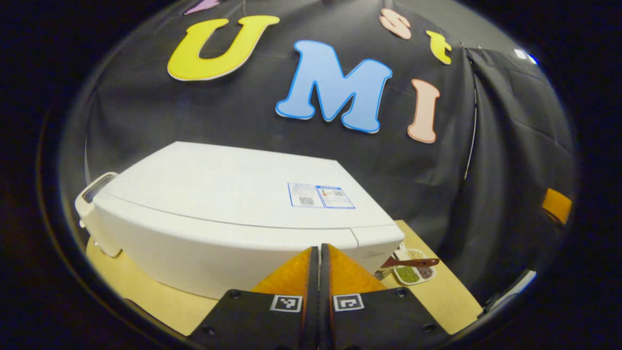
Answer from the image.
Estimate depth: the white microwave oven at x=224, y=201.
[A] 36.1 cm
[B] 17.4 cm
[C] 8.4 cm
[B] 17.4 cm
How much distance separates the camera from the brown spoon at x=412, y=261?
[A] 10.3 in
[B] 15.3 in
[A] 10.3 in
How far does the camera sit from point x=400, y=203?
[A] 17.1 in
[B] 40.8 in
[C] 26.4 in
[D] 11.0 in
[C] 26.4 in
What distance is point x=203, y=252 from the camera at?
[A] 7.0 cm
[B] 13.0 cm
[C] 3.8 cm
[B] 13.0 cm
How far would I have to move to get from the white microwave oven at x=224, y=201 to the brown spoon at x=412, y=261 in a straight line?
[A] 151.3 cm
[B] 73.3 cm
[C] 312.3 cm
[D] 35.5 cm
[D] 35.5 cm
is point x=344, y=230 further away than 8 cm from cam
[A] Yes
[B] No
[A] Yes
